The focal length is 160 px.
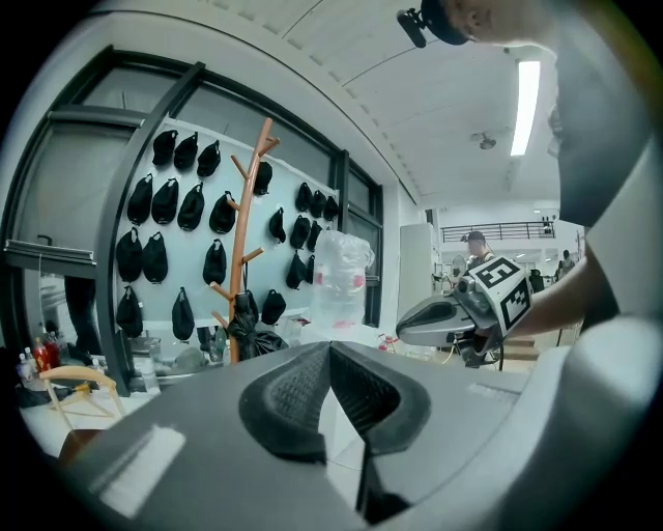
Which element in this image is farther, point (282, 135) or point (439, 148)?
point (439, 148)

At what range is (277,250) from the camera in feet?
3.751

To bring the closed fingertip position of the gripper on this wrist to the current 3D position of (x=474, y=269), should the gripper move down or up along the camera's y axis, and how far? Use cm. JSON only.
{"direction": "up", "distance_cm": 4.6}

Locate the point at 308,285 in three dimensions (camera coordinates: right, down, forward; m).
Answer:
(-0.207, 0.185, 1.362)

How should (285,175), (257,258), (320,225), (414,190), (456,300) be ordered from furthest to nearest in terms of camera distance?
(414,190) → (320,225) → (285,175) → (257,258) → (456,300)

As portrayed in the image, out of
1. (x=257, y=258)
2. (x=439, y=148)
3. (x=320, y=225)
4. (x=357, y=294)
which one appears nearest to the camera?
(x=357, y=294)

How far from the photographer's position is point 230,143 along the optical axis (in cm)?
82.9

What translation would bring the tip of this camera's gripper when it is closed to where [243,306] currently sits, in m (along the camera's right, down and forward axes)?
(-0.265, 0.069, 0.306)

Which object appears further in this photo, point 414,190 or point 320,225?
point 414,190

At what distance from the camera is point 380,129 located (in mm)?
1563

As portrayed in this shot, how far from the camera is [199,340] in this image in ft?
2.828

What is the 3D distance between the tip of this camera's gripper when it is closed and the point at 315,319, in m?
0.721

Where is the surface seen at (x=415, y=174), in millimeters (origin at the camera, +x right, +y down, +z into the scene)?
(1493, -1598, 2361)

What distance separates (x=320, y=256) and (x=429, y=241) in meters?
1.711

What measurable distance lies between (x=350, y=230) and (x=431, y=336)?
164.5cm

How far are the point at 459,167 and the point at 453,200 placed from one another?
87.4 cm

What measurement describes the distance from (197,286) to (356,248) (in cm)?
93.0

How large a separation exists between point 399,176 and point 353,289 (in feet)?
7.705

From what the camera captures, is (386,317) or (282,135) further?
(386,317)

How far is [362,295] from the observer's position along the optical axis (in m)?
0.774

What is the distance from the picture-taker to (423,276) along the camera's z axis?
183.3 cm

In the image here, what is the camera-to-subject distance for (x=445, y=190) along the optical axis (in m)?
2.619

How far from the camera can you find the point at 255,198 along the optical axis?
1005 millimetres

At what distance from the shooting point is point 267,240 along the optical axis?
42.77 inches

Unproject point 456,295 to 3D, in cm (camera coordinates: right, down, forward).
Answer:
(20.0, 4.9, 21.0)

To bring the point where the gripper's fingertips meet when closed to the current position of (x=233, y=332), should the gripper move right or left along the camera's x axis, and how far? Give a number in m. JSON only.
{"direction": "left", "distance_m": 0.292}

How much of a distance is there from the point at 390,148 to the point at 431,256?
159.2 centimetres
